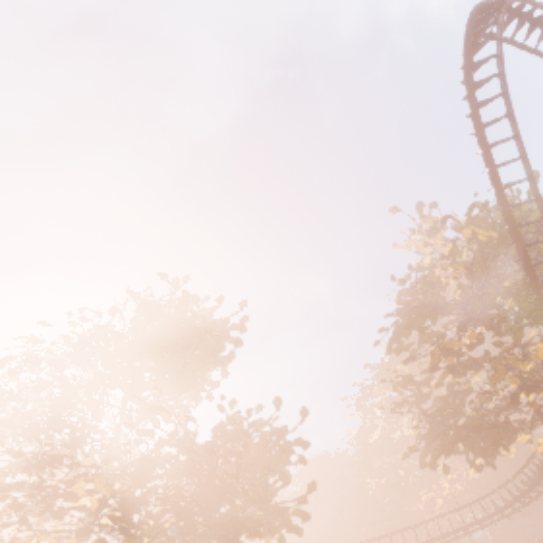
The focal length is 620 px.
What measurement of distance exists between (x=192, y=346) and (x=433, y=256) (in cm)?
1787

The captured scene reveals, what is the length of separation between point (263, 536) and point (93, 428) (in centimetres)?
699

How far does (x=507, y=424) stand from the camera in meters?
27.0

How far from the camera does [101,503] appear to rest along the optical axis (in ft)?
63.0

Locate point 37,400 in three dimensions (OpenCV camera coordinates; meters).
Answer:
(-7.58, 4.44, 22.45)

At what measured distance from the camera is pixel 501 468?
227ft

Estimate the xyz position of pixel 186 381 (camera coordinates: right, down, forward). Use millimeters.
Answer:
(-2803, 3968, 22640)

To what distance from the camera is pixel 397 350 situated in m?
31.9

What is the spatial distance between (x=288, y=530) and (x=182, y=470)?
5.91 meters

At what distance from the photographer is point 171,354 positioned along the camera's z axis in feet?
74.0

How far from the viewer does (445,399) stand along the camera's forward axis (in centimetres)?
3270

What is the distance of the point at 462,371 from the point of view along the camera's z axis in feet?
98.1

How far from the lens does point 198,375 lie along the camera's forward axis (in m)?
23.0

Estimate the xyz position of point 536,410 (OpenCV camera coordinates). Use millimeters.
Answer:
(12449, 6604, 27075)

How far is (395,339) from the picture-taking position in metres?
33.5
